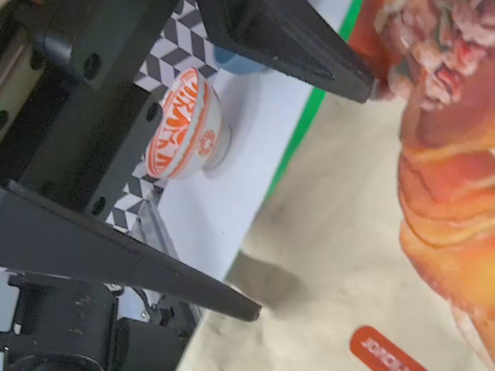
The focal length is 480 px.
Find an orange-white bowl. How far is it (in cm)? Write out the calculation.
Location: (184, 129)
Endpoints: (177, 177), (208, 82)
Size in the image = sqrt((208 - 177)^2 + (177 - 82)^2) = 100 px
Real size ≈ 9.2 cm
Depth = focal length * real size / size in the image = 480 * 9.2 / 100 = 44.2 cm
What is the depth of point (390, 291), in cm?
12.7
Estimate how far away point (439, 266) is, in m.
0.117
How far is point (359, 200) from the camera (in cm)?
14.5
